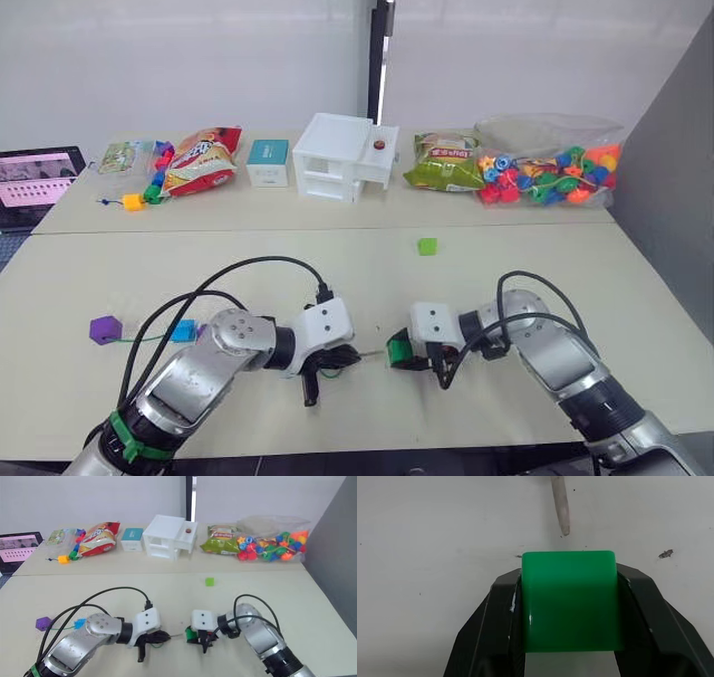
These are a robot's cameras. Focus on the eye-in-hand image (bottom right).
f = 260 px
**Give me the range from the camera to the dark green block located at x=569, y=599. (in millimeters) Tell me briefly.**
Roughly 74mm.

**Does the dark green block located at x=569, y=599 measure less than 40mm from side to side?**
Yep.

